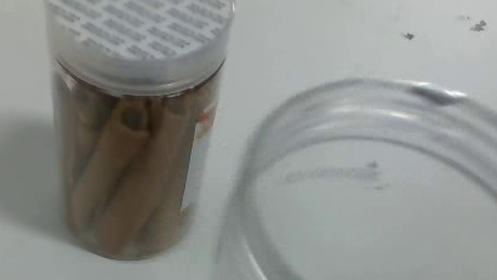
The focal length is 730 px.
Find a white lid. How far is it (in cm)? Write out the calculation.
Location: (138, 23)
Endpoints: (47, 24), (230, 24)
Apparent span = 230 − 47 = 183 px
Real span ≈ 5.9 cm
Distance = focal length × real span / apparent span = 730 × 5.9 / 183 = 23.5 cm
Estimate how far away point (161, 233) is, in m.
0.317
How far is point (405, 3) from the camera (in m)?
0.443
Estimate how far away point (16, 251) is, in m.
0.324
